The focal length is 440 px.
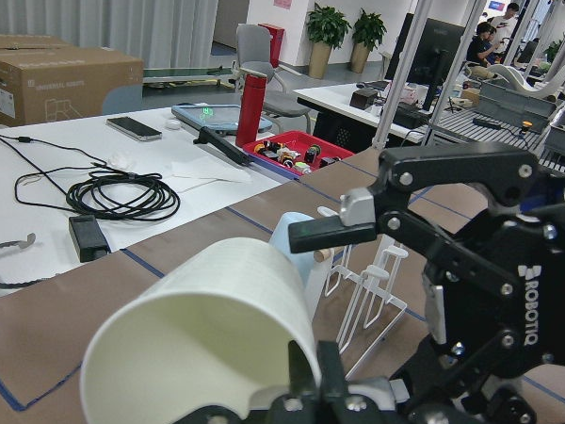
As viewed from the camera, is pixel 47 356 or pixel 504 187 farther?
pixel 47 356

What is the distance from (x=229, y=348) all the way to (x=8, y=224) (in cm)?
75.7

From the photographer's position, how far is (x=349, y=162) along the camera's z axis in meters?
1.232

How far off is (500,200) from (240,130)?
1208 millimetres

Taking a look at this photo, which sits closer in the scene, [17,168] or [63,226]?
[63,226]

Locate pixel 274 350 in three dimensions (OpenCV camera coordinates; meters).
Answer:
(-0.004, 0.062, 0.196)

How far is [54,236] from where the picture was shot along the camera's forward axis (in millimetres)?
798

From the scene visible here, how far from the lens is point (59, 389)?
456mm

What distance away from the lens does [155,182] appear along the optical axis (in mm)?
1026

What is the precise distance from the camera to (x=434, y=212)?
1.057 metres

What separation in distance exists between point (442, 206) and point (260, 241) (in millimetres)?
981

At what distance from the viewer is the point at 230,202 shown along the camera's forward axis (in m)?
1.053

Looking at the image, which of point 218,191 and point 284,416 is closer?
point 284,416

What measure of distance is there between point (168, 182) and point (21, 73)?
193.8cm

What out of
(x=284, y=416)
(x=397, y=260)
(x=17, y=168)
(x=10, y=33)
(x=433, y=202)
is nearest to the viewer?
(x=284, y=416)

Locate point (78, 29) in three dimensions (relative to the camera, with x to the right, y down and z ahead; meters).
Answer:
(-1.641, -1.468, 3.518)

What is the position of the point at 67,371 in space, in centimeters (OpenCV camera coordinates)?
(-23.3, 17.3, 47.5)

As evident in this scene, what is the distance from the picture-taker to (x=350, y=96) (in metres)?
2.368

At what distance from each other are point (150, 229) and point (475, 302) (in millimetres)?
776

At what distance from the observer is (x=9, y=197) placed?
87.3 cm

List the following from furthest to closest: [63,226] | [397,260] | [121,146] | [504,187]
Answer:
[121,146] > [63,226] > [397,260] > [504,187]

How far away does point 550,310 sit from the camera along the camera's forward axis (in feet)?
0.619

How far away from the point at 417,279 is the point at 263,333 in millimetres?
635
